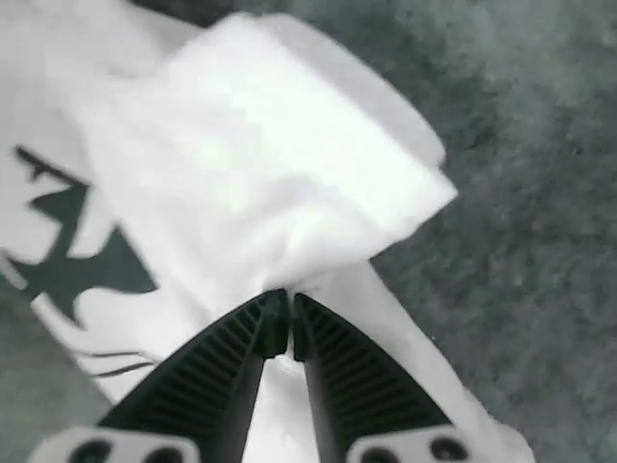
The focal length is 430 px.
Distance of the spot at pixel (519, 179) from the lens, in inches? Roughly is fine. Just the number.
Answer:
5
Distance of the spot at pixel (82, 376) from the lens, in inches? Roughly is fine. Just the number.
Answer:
7
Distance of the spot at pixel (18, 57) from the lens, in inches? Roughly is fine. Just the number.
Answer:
5
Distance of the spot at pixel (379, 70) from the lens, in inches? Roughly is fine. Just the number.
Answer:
5
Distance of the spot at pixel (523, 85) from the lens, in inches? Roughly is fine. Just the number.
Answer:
5
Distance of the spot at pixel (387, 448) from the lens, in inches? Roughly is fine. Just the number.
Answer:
3
